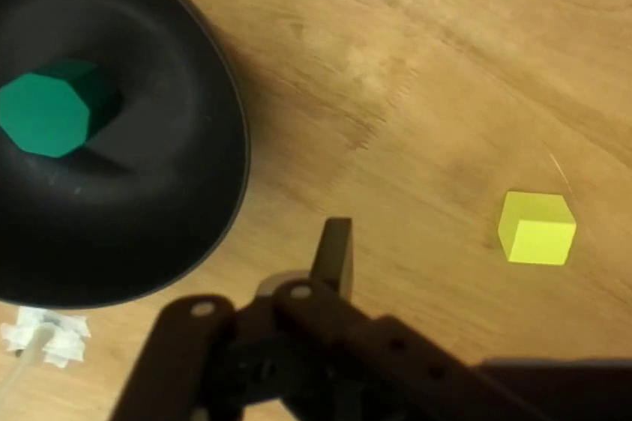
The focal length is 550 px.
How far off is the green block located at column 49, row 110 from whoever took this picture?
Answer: The green block located at column 49, row 110 sits about 24.2 centimeters away.
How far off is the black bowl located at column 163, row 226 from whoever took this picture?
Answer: The black bowl located at column 163, row 226 sits about 28.4 centimeters away.
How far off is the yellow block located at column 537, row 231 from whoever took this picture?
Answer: The yellow block located at column 537, row 231 sits about 30.8 centimeters away.
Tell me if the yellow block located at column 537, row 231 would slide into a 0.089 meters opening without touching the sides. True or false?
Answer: True.
